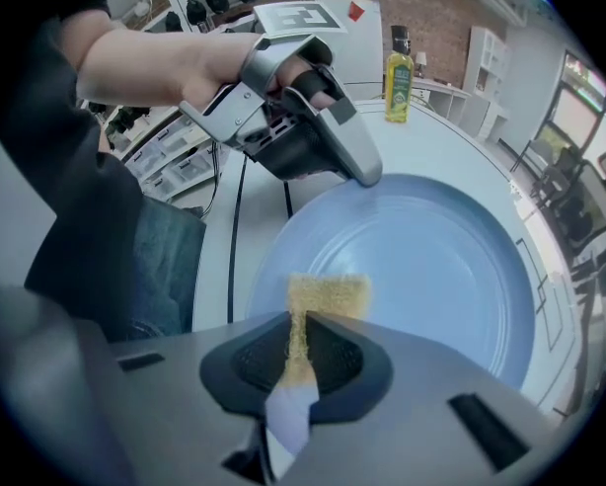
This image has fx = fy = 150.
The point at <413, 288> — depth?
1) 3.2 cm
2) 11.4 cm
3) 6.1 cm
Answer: 2
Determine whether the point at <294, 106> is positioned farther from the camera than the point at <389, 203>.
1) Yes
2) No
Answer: 2
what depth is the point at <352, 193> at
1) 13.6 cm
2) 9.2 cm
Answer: 1
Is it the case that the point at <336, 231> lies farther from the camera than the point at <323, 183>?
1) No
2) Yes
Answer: 1
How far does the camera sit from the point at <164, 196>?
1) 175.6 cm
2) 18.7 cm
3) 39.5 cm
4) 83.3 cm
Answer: 1
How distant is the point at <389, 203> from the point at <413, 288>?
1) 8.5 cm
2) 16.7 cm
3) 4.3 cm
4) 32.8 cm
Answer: 1
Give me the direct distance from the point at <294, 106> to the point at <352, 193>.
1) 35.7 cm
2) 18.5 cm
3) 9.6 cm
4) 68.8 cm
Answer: 3
